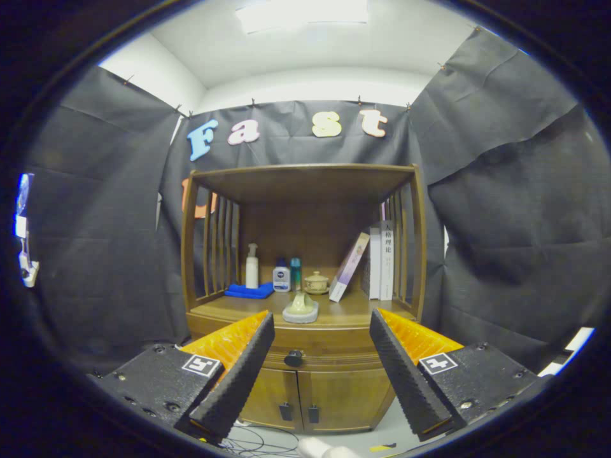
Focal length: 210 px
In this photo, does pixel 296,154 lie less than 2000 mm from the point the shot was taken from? Yep
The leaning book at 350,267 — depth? That's 56.2 cm.
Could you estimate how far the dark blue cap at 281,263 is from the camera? That's 69.1 cm.
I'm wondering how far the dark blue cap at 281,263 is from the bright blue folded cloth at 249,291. Approximately 15.9 cm.
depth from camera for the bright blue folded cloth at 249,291 About 59.6 cm.
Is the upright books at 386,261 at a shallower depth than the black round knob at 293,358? Nope
